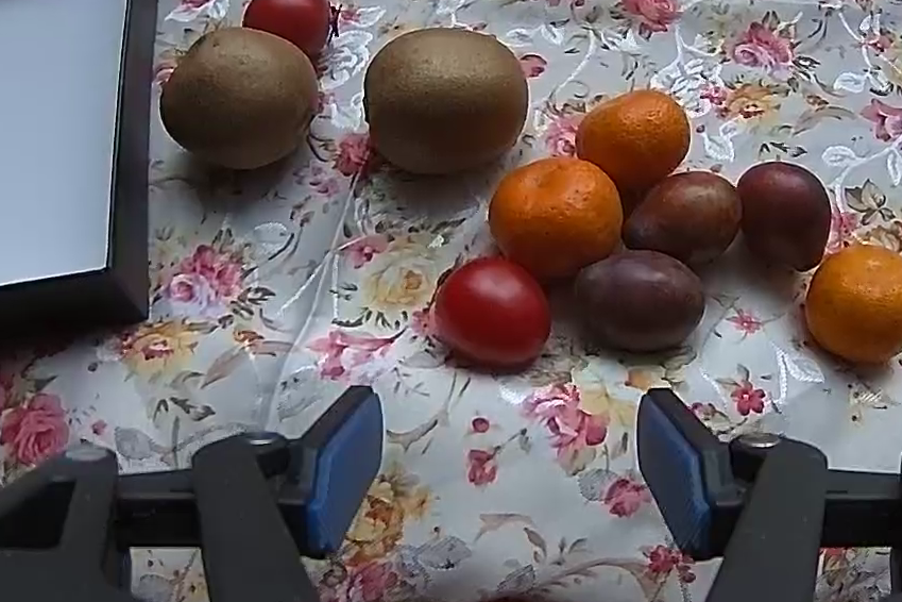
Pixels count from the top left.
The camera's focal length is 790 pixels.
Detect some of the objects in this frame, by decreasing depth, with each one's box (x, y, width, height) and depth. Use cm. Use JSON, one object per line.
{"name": "brown kiwi", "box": [364, 28, 165, 146], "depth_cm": 25.9}
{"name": "brown kiwi", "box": [160, 28, 159, 141], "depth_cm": 25.4}
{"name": "red tomato", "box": [431, 257, 119, 111], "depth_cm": 23.9}

